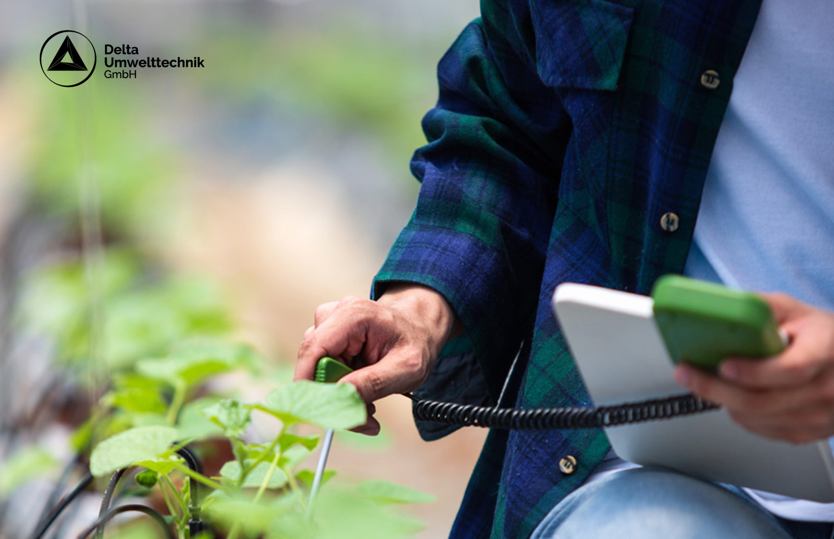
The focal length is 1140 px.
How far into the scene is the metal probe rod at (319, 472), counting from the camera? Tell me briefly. I'd estimate 78.6 centimetres.
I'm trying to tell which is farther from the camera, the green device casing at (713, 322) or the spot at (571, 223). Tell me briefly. The spot at (571, 223) is farther.
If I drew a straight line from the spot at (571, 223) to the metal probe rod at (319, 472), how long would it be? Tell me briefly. Around 30.9 centimetres.
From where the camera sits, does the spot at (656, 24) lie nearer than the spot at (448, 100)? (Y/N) Y
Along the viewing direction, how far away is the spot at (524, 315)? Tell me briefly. About 101.5 centimetres.
